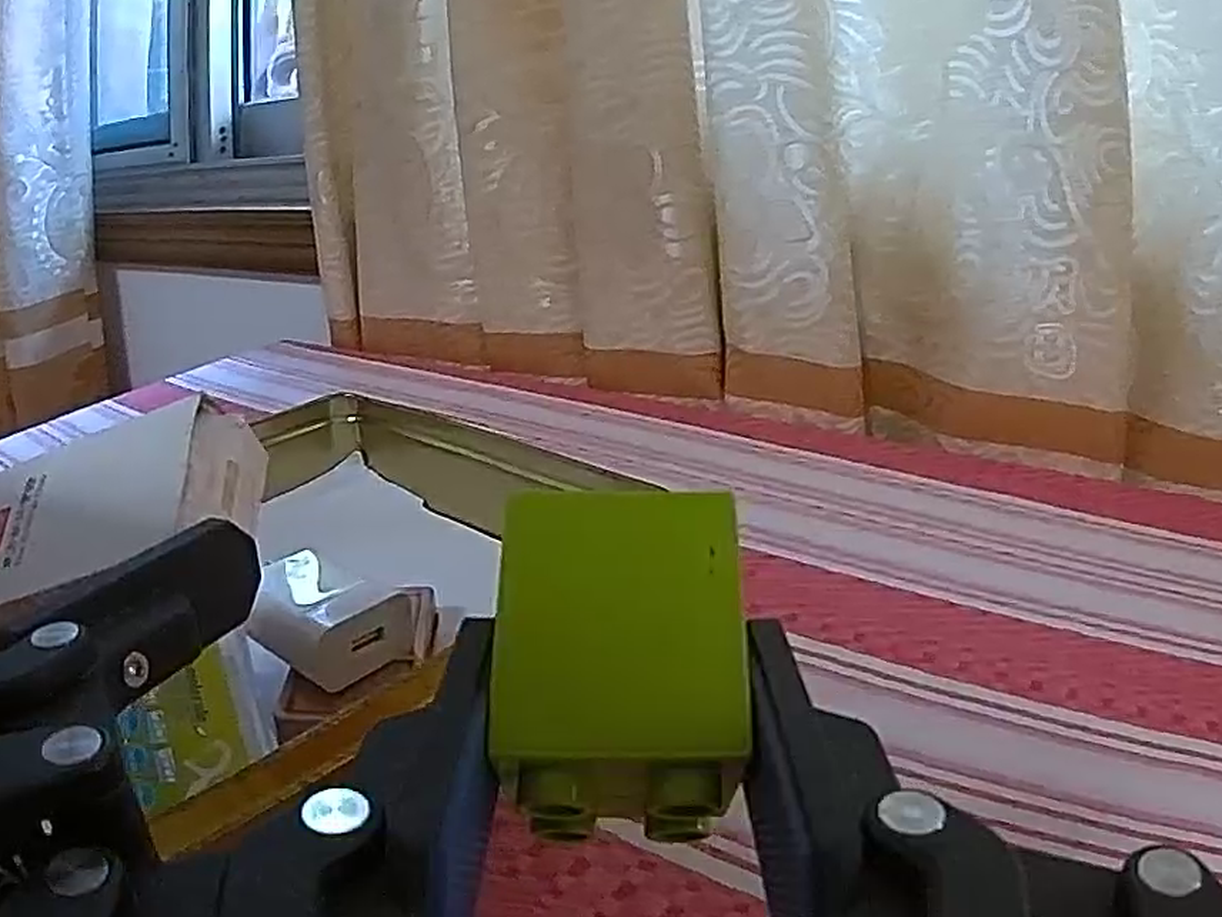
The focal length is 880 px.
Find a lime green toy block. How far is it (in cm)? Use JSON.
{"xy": [620, 650], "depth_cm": 10.4}
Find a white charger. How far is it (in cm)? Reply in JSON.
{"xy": [341, 629], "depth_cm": 23.5}
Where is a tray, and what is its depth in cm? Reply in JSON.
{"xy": [377, 422], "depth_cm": 39.7}
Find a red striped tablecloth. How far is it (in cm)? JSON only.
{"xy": [1177, 793], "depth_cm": 21.1}
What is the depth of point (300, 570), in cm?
26.1
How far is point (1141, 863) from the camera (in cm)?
6.4
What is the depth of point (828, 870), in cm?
7.1
